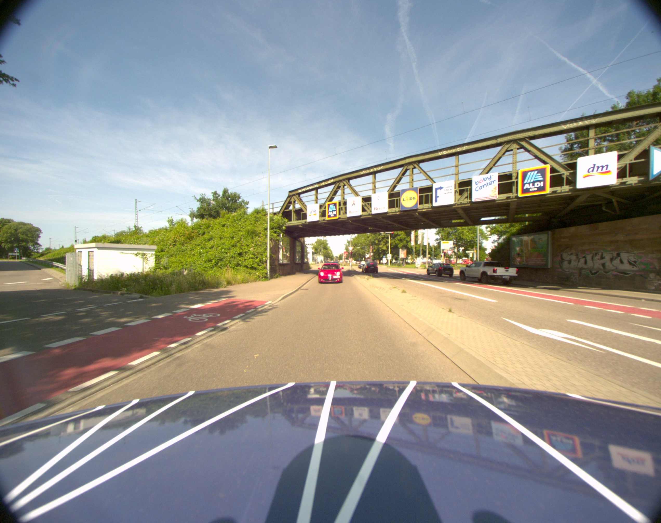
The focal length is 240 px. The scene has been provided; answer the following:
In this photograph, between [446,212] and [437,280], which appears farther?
[437,280]

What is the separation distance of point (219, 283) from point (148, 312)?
17.3ft

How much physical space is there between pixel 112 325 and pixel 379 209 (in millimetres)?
15605

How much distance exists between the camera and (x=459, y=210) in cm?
1485

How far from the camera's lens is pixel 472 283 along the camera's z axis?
793 inches

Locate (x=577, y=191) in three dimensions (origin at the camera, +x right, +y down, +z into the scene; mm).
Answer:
(11931, -3369, 11267)

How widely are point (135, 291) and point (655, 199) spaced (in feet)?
84.6

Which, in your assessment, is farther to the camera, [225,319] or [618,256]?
[618,256]

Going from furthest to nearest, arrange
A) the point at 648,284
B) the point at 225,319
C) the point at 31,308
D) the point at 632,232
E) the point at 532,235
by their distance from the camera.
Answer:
the point at 532,235 → the point at 632,232 → the point at 648,284 → the point at 31,308 → the point at 225,319

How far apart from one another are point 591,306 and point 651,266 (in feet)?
20.8

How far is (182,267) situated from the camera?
54.8ft

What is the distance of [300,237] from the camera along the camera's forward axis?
116ft

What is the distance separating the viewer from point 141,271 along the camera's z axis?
16.4m

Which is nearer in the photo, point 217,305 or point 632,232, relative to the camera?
point 217,305

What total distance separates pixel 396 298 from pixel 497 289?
34.6ft

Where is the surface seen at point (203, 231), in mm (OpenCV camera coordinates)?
(-12735, -2992, 23935)

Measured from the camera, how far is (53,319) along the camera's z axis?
635 centimetres

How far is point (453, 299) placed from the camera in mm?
10908

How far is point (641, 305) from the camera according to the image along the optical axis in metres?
10.4

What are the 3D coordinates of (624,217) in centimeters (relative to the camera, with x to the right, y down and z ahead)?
(1852, -274, 1465)

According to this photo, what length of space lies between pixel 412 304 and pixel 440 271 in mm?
20313

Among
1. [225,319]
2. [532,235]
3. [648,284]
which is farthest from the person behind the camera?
[532,235]

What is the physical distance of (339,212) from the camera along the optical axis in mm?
21324
